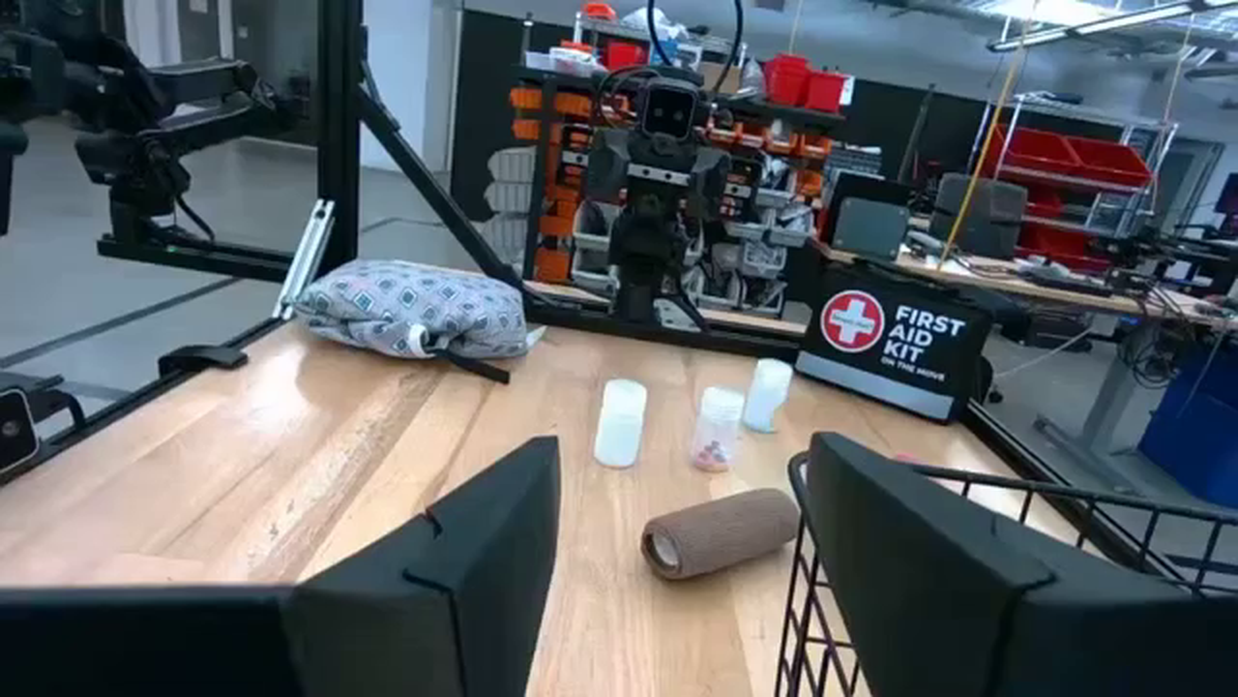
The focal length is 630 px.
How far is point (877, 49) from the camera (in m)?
4.62
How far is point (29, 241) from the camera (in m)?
3.25
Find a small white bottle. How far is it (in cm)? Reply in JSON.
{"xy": [716, 438], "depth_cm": 48.9}
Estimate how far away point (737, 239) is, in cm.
227.7
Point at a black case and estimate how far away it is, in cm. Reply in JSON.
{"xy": [896, 355], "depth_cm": 65.6}
